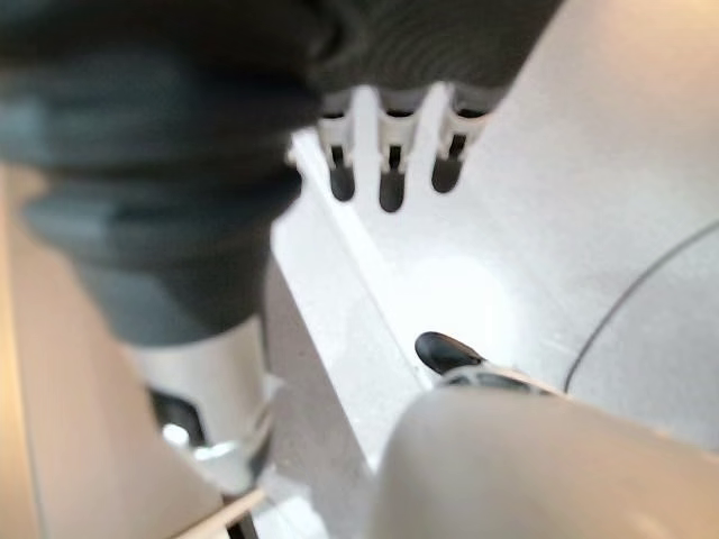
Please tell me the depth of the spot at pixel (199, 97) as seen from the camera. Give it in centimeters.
Its depth is about 6.1 cm.
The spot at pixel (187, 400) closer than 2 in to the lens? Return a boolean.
false
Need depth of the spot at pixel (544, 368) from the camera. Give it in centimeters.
Looks like 58.6 cm.
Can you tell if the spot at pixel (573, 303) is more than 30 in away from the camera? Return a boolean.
false
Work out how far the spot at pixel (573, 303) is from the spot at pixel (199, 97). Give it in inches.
My estimate is 26.9 in.
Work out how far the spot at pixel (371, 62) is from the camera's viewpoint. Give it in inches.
The camera is 3.3 in from the spot at pixel (371, 62).
